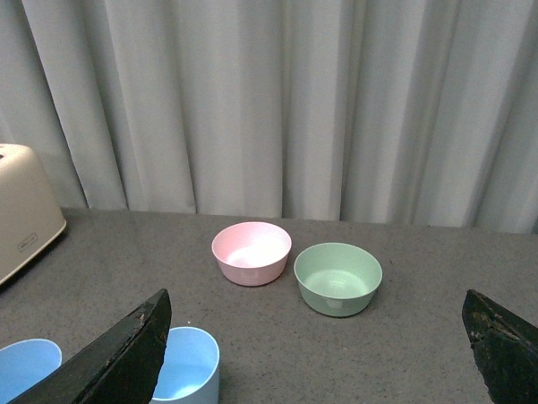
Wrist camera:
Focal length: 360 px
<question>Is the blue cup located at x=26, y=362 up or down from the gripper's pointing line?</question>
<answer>Down</answer>
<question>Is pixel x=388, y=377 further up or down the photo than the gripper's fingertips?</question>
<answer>Down</answer>
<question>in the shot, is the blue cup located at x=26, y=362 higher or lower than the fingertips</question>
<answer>Lower</answer>
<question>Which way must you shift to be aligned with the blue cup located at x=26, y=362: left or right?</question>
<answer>Left</answer>
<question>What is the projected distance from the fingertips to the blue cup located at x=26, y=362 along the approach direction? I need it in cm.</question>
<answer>About 14.4 cm</answer>
